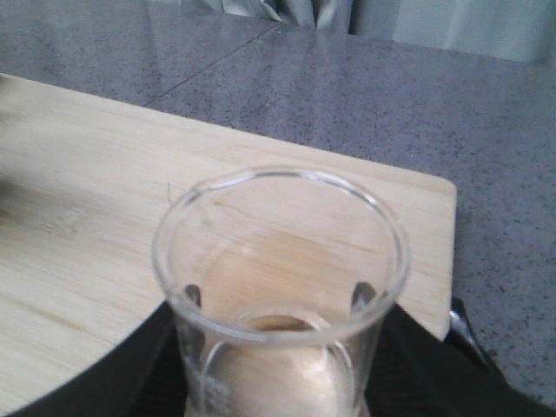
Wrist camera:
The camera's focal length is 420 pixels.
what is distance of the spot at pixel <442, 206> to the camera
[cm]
Estimated at 19.9 cm.
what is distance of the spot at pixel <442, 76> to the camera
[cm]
Estimated at 40.6 cm.
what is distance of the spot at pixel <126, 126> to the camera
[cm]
Estimated at 24.4 cm.
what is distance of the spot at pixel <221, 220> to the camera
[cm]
Estimated at 18.5 cm.
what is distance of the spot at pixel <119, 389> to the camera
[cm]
Estimated at 6.9 cm.
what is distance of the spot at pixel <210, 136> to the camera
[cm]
Estimated at 24.0 cm.
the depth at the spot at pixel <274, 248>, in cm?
Roughly 16.8 cm from the viewpoint.
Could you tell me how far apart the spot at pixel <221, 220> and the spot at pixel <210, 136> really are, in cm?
Looks like 7.2 cm.
